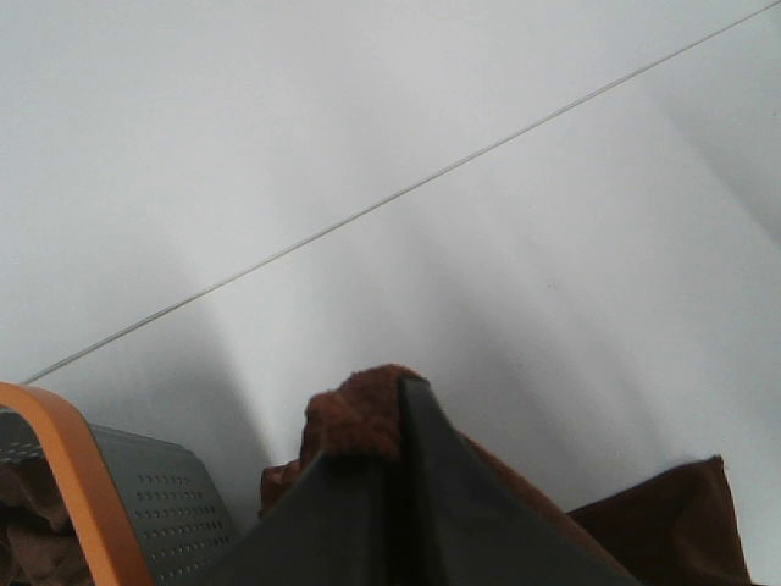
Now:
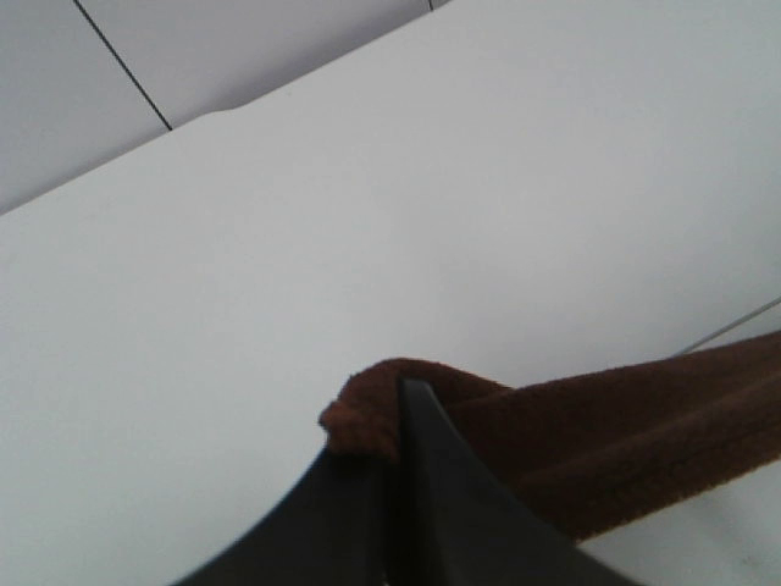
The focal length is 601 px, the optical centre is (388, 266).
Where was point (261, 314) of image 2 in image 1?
[134, 82]
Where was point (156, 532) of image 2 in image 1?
[45, 281]
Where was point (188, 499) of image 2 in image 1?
[74, 253]
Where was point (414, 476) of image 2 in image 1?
on the gripper
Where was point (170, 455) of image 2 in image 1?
[50, 215]
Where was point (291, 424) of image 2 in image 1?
[172, 187]
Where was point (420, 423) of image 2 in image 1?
on the gripper
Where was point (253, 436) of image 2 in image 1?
[135, 198]
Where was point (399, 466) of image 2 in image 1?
on the gripper
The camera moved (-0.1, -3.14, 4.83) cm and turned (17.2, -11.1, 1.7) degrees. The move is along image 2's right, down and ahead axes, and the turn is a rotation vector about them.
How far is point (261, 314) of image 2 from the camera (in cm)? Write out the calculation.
Same point in image 1: (134, 82)
Lens distortion: small
Corrected for the turn = (134, 82) rotated by (-17.2, 11.1, -1.7) degrees = (268, 279)
Shift in y = 279 - 314 = -35 px
Pixels from centre = 279 - 266 = 13 px
Depth = (focal length · move down - pixels from centre · move ahead) / shift = (601 · (-3.14) - 13 · 4.83) / (-35) = (-1887.14 - 62.79) / (-35) = -1949.93 / (-35) = 55.7 cm
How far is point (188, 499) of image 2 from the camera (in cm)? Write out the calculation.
Same point in image 1: (74, 253)
Lens distortion: small
Corrected for the turn = (74, 253) rotated by (-17.2, 11.1, -1.7) degrees = (204, 440)
Shift in y = 440 - 499 = -59 px
Pixels from centre = 440 - 266 = 174 px
Depth = (focal length · move down - pixels from centre · move ahead) / shift = (601 · (-3.14) - 174 · 4.83) / (-59) = (-1887.14 - 840.42) / (-59) = -2727.56 / (-59) = 46.2 cm
